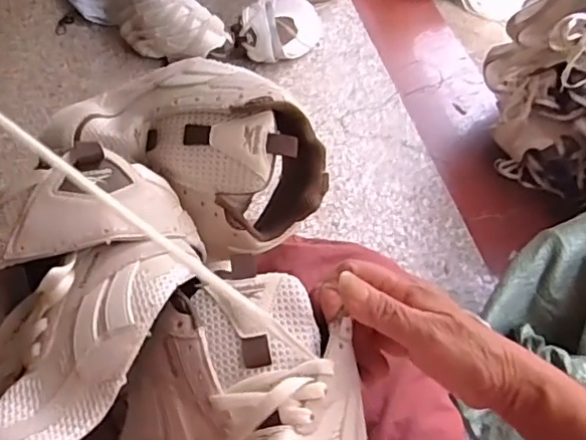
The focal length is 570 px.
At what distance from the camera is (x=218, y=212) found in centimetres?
39.8

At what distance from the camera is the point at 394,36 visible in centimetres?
152.7

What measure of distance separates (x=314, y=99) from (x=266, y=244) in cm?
90.1

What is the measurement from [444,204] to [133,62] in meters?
0.759

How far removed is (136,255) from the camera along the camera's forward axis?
336 mm

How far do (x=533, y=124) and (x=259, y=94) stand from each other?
2.792 ft

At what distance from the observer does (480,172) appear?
115.4cm

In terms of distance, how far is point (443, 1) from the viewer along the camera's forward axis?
156.7 cm

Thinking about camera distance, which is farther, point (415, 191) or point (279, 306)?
point (415, 191)

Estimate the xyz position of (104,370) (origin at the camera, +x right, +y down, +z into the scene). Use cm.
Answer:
(-10.0, 7.9, 29.6)

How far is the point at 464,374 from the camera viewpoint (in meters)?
0.339

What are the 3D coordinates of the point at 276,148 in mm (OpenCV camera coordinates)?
(-12, -52, 403)

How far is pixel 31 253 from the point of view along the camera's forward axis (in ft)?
1.069

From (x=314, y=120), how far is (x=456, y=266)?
440 millimetres

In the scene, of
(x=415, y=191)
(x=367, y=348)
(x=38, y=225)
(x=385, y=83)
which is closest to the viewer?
(x=38, y=225)

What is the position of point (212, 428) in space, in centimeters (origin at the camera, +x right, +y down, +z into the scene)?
(-4.6, 11.6, 32.0)

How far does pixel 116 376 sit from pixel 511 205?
985 millimetres

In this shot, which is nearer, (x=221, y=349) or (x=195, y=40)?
(x=221, y=349)

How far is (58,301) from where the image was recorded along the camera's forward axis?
324mm

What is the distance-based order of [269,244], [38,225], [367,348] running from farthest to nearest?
[269,244] > [367,348] > [38,225]

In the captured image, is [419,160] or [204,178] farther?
[419,160]

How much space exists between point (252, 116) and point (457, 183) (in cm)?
80.8

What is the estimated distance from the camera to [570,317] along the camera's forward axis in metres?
0.848
